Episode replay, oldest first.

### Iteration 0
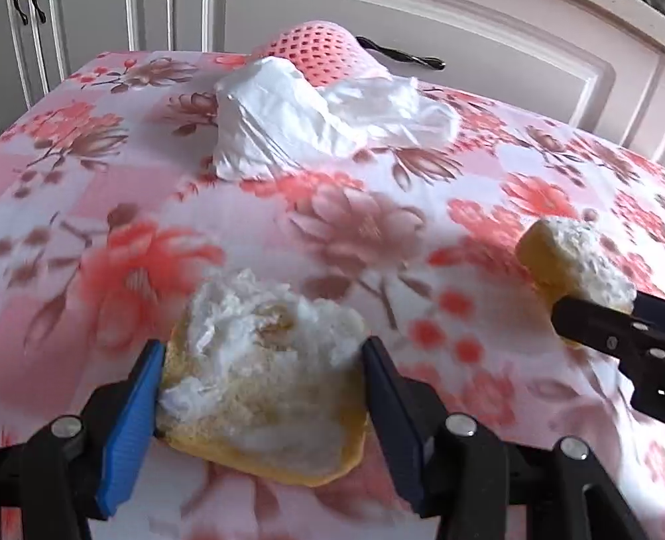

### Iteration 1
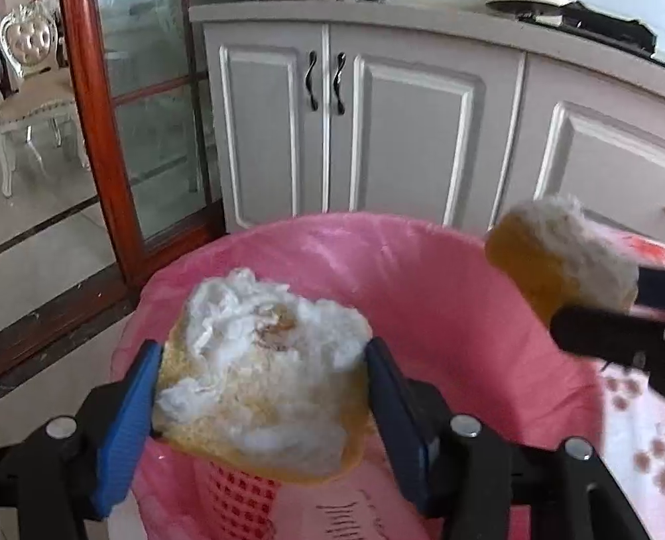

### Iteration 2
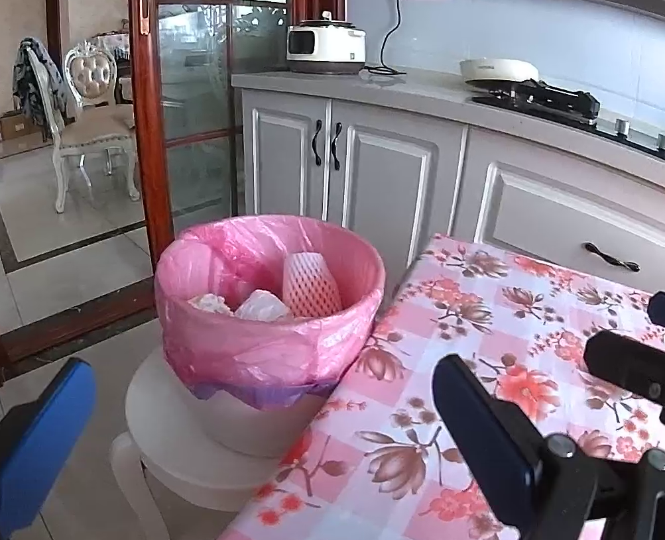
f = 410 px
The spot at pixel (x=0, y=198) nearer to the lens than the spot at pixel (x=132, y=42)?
No
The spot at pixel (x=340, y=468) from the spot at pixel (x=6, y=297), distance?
1.712 metres
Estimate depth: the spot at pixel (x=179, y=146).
1.309 metres
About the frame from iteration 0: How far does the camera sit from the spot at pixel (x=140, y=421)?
0.085 metres
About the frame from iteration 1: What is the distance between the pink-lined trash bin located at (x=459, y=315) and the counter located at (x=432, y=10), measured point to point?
0.533 metres
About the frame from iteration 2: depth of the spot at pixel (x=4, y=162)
3.067 metres
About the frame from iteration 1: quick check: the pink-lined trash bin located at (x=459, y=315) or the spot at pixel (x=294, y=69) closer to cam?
The pink-lined trash bin located at (x=459, y=315)
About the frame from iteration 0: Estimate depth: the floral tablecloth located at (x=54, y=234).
0.179 metres
